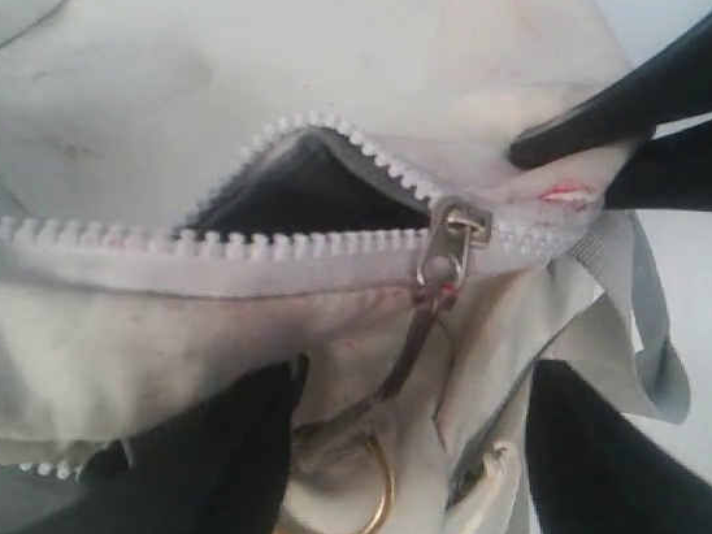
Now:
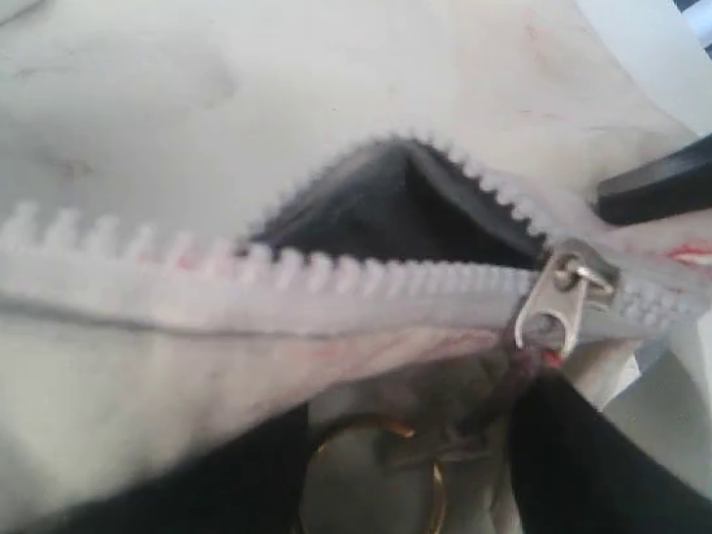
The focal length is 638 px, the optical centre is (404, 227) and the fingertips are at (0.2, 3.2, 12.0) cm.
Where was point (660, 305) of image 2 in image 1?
[532, 238]
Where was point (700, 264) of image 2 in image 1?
[566, 200]
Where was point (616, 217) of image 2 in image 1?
[525, 163]
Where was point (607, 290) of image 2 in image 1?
[482, 232]
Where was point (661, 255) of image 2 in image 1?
[535, 197]
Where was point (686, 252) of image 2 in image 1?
[554, 192]
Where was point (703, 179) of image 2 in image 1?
[581, 126]
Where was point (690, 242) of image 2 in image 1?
[560, 183]
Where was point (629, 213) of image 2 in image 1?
[536, 158]
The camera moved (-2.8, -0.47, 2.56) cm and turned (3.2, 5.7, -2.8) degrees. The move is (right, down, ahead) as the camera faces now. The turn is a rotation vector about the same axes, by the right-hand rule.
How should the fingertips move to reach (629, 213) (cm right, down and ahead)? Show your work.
In image 1: (536, 158)
Lens distortion: small
Corrected for the turn = (536, 158) rotated by (-3.2, -5.7, 2.8) degrees = (473, 200)
Parallax in x = 473 - 629 = -156 px
Pixels from centre = 473 - 404 = 69 px
Depth = (focal length * move right - pixels from centre * move ahead) / parallax = (638 * (-2.8) - 69 * 2.56) / (-156) = (-1786.4 - 176.64) / (-156) = -1963.04 / (-156) = 12.6 cm
Right of the camera = (x - centre x) * depth / focal length = (629 - 404) * 12.6 / 638 = 4.4 cm
Down from the camera = (y - centre y) * depth / focal length = (213 - 227) * 12.6 / 638 = -0.3 cm
From the fingertips = (right, down, depth) - fingertips = (4.4, -0.3, 12.6) - (0.2, 3.2, 12.0) = (4.2, -3.5, 0.6) cm
Would the fingertips close on that exact spot? no
